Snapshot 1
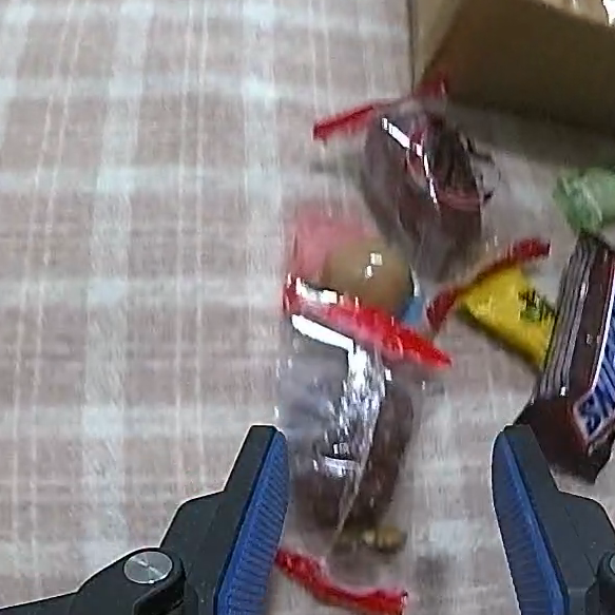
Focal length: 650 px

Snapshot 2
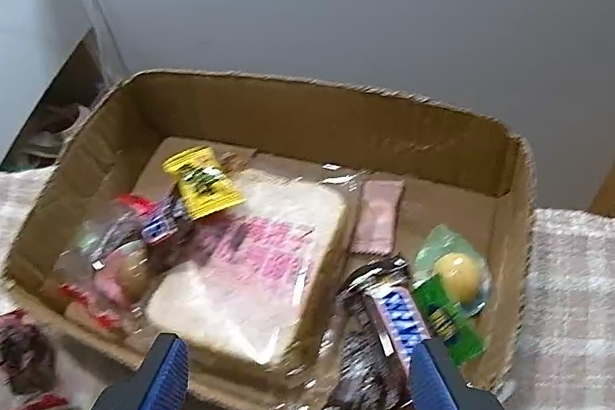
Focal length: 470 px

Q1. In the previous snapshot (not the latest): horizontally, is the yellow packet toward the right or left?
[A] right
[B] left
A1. A

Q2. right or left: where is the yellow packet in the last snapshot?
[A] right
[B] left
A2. B

